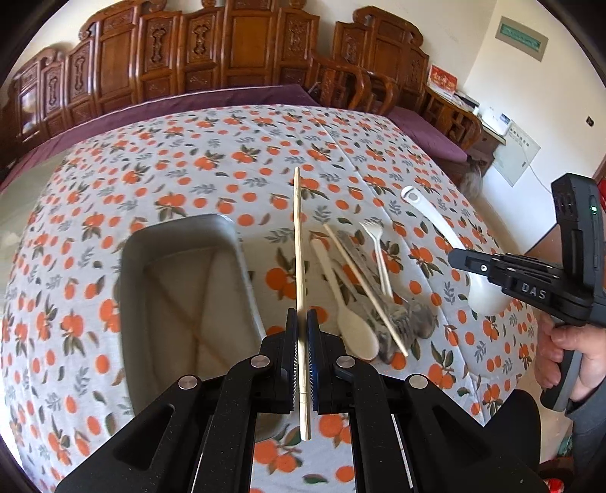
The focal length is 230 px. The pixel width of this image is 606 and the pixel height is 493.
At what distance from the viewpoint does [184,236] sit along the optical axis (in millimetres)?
233

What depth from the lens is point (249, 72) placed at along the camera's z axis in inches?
34.62

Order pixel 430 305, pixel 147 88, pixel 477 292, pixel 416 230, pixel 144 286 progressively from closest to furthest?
pixel 477 292
pixel 144 286
pixel 430 305
pixel 416 230
pixel 147 88

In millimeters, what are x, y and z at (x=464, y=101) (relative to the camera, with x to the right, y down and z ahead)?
(1240, -1199, 1152)

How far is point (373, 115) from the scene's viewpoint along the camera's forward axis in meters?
0.637

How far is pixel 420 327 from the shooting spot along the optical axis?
0.827ft

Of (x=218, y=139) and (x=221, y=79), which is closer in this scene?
(x=218, y=139)

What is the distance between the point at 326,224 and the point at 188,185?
8.57 inches

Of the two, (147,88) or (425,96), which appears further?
(425,96)

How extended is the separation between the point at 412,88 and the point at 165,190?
1.621 metres

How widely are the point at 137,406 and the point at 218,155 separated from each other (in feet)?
1.275

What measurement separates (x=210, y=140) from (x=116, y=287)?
329 mm

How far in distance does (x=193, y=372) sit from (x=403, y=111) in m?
1.510

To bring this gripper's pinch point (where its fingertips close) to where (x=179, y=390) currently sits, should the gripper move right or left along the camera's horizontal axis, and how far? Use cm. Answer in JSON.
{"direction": "left", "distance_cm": 4.1}

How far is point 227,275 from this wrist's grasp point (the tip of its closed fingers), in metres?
0.144

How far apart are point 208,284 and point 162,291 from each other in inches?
2.16

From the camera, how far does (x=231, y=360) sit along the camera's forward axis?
7.90 inches

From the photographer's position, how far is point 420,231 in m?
0.351

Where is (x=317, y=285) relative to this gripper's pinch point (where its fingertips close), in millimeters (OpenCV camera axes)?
(17, -4, 133)

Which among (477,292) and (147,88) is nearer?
(477,292)

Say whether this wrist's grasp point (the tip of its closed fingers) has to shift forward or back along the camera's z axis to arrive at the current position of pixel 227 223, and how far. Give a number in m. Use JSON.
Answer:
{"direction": "forward", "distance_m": 0.094}

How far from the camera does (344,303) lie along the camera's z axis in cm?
25.2

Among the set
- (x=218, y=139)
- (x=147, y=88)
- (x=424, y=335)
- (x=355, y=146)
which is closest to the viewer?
(x=424, y=335)

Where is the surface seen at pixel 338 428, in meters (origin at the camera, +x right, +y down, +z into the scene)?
(0.034, 0.163, 0.179)

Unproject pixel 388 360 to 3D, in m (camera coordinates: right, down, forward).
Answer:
(0.094, 0.112, 0.226)

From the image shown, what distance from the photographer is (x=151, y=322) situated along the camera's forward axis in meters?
0.199

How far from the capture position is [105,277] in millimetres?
212
